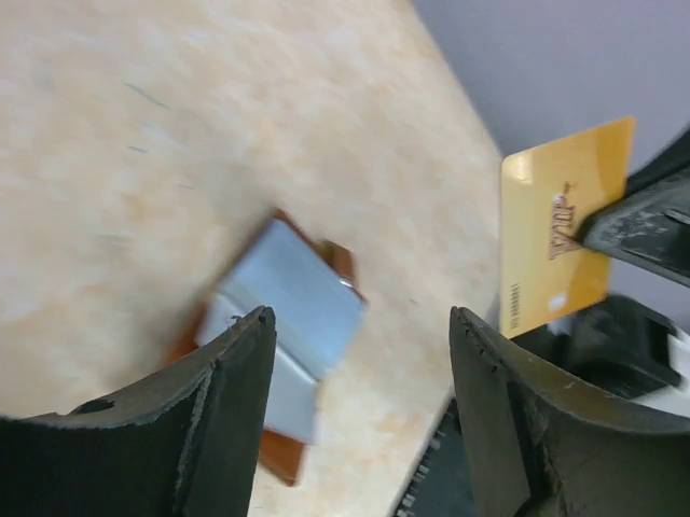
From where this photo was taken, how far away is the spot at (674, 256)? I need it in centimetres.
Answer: About 18.7 cm
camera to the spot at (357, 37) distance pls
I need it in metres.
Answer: About 0.453 m
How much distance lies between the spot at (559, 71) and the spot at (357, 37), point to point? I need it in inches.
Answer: About 10.9 in
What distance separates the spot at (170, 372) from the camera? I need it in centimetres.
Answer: About 9.4 cm
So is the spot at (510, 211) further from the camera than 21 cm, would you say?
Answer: No
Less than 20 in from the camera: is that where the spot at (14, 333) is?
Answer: Yes
